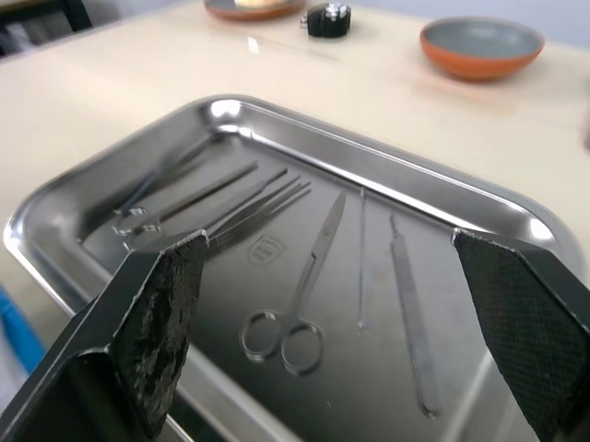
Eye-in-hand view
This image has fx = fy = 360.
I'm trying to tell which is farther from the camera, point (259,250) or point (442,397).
point (259,250)
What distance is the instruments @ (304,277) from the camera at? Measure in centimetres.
roughly 21.3 cm
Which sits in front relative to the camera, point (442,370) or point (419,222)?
point (442,370)
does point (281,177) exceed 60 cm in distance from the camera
no
